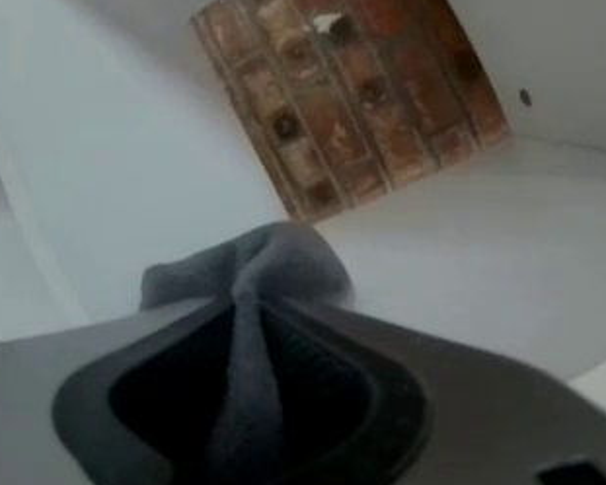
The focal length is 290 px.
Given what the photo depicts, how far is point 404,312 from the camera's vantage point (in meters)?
0.132

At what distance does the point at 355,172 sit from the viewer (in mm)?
363

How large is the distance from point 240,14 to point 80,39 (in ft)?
0.855

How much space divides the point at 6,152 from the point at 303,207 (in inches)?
13.45

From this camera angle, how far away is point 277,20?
28.8 centimetres

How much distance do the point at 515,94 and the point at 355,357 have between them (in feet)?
0.765

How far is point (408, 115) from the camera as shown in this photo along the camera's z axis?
321mm

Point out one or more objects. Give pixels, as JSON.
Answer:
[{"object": "white shelf", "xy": [566, 234]}, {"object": "cloth", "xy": [254, 271]}]

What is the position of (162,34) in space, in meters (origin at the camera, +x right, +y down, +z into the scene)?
(-0.116, -0.169, 0.184)

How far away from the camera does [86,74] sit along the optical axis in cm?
11.1

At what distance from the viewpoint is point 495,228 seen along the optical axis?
14.5 centimetres

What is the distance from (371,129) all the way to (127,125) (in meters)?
0.279

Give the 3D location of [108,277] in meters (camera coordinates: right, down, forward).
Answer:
(-0.090, 0.021, 0.124)

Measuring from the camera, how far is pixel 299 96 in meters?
0.330

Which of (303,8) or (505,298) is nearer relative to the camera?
(505,298)

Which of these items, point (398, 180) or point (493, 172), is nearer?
point (493, 172)

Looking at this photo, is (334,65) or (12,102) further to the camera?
(334,65)

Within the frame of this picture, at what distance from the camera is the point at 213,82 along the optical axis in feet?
0.829
